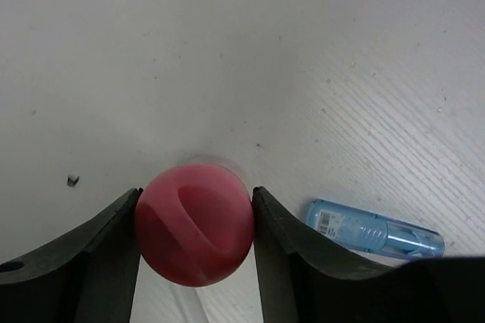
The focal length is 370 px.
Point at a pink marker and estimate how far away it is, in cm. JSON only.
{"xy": [189, 305], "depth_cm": 24.7}
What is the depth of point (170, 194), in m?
0.124
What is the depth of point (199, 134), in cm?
25.2
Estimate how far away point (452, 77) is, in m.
0.235
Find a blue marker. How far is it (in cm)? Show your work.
Location: (357, 229)
Opposite edges: (307, 216), (443, 253)
Apparent span = √((443 - 307)² + (253 - 216)²) = 141 px
Physical span ≈ 8.5 cm
Depth = focal length · physical span / apparent span = 370 · 8.5 / 141 = 22.3 cm
